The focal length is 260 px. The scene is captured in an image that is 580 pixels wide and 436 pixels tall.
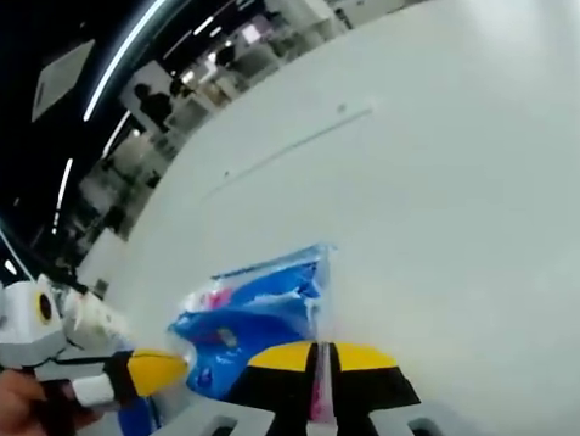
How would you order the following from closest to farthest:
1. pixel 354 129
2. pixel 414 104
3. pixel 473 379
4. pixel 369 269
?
1. pixel 473 379
2. pixel 369 269
3. pixel 414 104
4. pixel 354 129

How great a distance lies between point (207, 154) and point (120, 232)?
13.540 ft

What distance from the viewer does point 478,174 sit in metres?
0.13

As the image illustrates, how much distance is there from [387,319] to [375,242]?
0.05 metres

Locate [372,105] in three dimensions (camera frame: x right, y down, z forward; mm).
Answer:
(90, -126, 257)

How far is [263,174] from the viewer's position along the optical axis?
12.21 inches

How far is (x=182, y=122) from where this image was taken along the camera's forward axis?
2316mm

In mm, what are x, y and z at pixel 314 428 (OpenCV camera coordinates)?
(9, 111, 102)

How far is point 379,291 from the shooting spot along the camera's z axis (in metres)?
0.13

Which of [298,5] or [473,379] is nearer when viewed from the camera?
[473,379]

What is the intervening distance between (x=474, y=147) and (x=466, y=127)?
0.03 metres

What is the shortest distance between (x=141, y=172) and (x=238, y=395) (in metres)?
4.32

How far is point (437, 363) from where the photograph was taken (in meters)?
0.09

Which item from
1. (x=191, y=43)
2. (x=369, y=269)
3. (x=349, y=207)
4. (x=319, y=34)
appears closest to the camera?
(x=369, y=269)

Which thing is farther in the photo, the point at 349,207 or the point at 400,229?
the point at 349,207

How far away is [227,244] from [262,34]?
3.13 meters

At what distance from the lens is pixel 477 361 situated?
7.7 centimetres

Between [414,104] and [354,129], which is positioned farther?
[354,129]

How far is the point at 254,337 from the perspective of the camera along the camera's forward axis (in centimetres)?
14.3

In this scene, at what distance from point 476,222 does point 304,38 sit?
2.59 metres

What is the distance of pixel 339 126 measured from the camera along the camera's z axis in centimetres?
27.1

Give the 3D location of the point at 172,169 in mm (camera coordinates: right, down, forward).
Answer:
(-408, -163, 810)

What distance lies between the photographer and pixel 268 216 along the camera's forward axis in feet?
0.81
